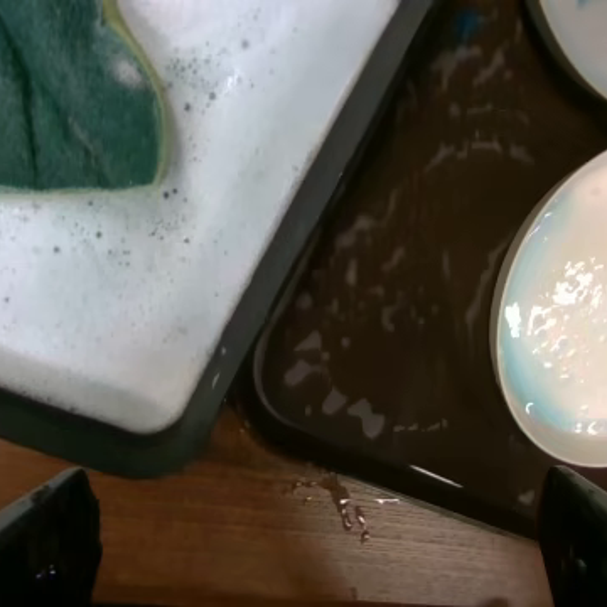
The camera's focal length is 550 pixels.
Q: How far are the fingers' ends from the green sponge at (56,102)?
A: roughly 16.1 cm
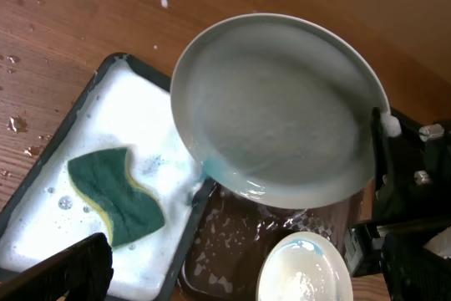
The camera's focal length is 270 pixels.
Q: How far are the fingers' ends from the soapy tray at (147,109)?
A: roughly 30.7 cm
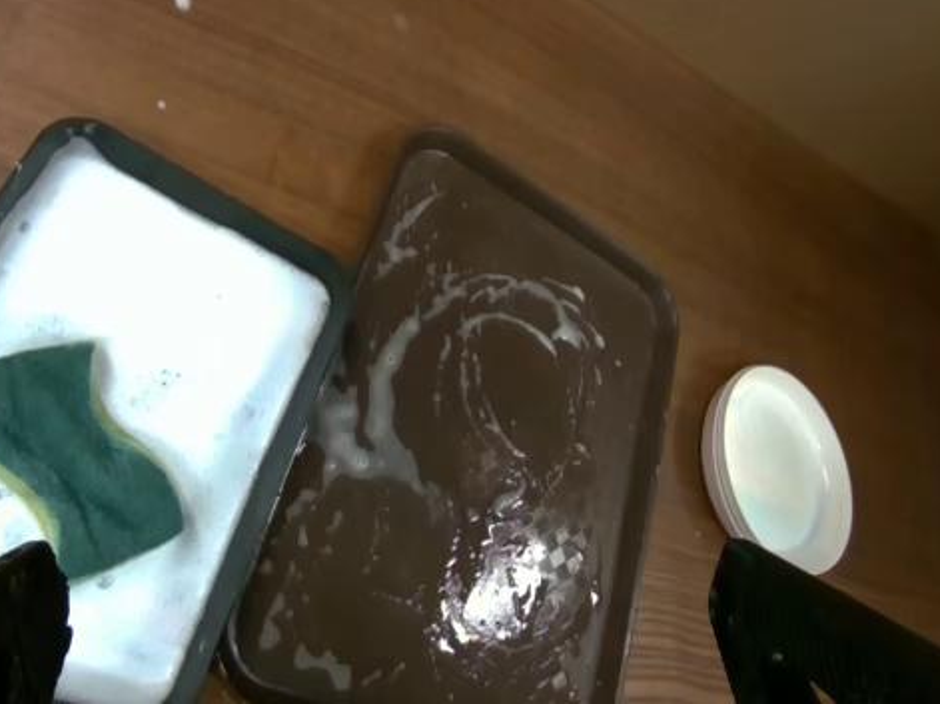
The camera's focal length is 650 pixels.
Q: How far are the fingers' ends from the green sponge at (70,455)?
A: roughly 25.6 cm
